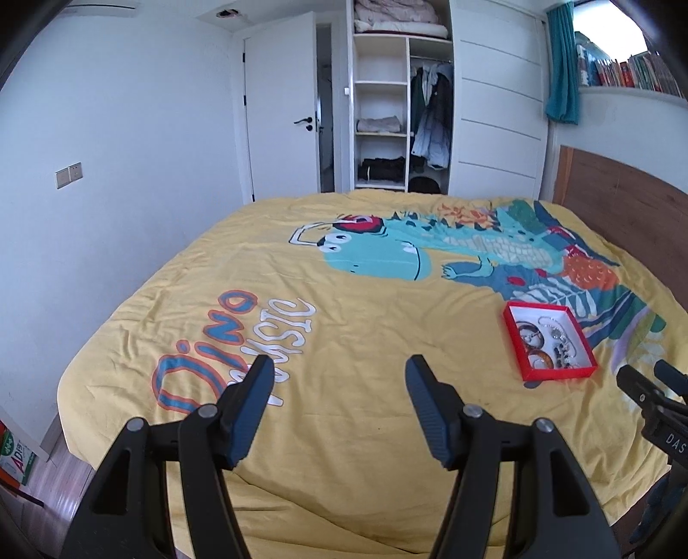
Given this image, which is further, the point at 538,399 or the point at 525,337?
the point at 525,337

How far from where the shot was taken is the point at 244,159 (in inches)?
85.47

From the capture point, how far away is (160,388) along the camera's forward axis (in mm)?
378

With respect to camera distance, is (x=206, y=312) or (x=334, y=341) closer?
(x=334, y=341)

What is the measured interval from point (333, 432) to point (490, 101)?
189.0cm

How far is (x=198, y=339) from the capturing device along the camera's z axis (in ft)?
1.603

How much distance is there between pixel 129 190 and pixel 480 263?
69.79 inches

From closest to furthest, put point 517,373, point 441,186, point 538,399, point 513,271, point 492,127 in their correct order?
point 538,399 < point 517,373 < point 513,271 < point 492,127 < point 441,186

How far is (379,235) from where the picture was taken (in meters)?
0.893

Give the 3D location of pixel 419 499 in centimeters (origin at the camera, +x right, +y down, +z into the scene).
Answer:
(10.1, 26.8, 25.0)

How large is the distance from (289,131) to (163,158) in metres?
0.997

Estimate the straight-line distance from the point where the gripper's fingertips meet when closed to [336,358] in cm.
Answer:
35.1

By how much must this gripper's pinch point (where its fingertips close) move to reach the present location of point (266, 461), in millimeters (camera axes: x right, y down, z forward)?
(-102, 200, 166)

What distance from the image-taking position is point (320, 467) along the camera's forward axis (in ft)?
0.965

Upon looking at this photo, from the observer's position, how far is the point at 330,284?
662 millimetres

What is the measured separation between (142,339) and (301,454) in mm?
455

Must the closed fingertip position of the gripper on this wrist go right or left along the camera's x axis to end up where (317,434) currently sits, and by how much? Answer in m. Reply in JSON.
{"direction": "left", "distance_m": 0.033}

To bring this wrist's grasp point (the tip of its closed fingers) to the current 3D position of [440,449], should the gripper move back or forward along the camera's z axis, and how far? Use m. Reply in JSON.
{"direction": "back", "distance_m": 0.060}

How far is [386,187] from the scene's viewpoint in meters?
1.705

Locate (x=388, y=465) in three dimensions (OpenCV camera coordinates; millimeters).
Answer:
(64, 236, 295)

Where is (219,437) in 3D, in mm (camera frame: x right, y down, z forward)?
(-38, 46, 68)

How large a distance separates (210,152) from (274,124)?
58.3 cm

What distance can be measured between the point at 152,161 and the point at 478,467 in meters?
1.903

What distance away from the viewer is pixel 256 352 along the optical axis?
1.513 ft

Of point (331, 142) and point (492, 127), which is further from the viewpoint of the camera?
point (331, 142)

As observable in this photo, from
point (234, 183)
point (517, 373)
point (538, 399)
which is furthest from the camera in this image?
point (234, 183)

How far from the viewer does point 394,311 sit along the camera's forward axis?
1.885ft
